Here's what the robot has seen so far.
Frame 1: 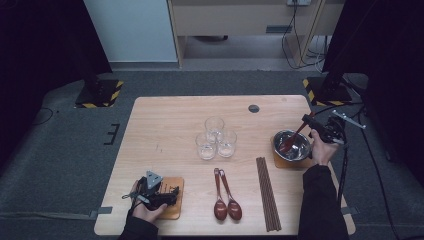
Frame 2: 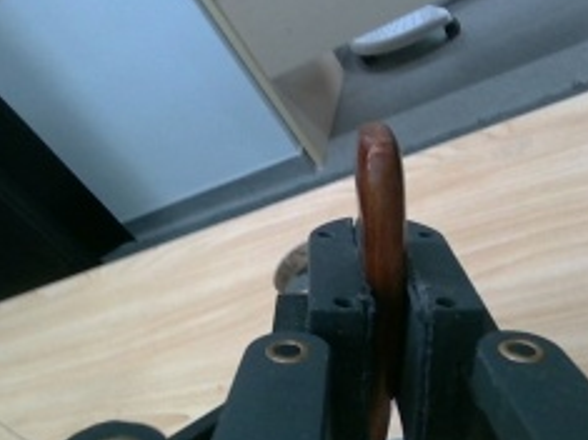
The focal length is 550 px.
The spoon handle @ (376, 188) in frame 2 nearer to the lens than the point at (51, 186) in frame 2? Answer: Yes
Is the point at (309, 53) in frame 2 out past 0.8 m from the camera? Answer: Yes
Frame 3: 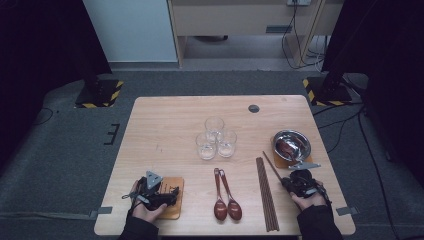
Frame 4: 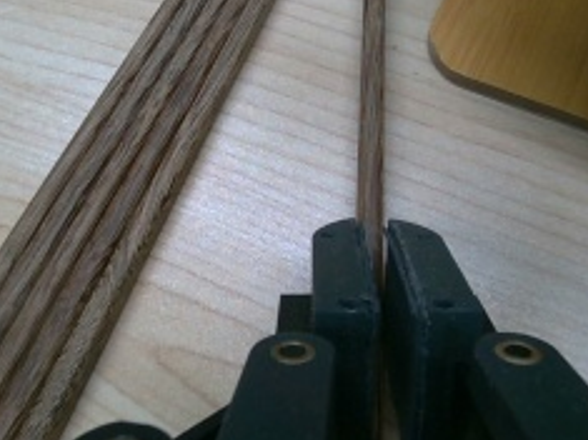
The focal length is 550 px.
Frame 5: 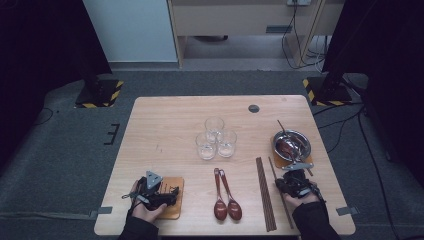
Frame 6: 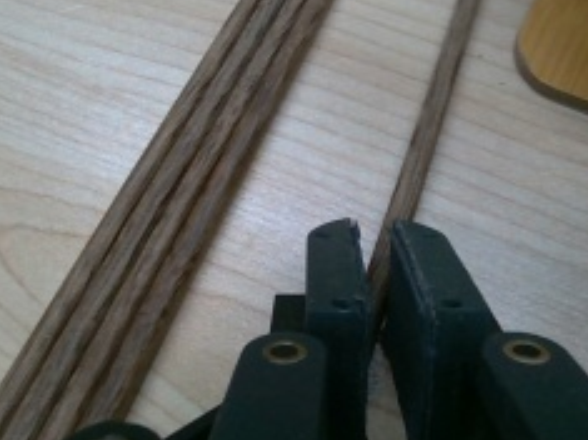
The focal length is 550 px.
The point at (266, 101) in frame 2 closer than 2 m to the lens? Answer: Yes
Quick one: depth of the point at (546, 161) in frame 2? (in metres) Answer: Around 0.31 m.
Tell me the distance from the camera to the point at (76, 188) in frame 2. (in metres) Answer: Its depth is about 1.71 m.
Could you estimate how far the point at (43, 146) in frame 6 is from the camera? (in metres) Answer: Approximately 0.14 m.
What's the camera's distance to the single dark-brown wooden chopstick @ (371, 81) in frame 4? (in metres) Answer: Around 0.13 m.
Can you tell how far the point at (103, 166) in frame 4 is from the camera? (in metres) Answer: Roughly 0.13 m from the viewpoint.
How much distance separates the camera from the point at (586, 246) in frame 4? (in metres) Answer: Around 0.11 m.
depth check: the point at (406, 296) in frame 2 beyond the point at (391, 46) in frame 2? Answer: No
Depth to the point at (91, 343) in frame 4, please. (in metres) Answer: It's roughly 0.12 m from the lens.
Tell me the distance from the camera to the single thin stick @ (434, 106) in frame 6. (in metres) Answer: Maybe 0.13 m.
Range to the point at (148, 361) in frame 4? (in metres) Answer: 0.12 m, roughly.
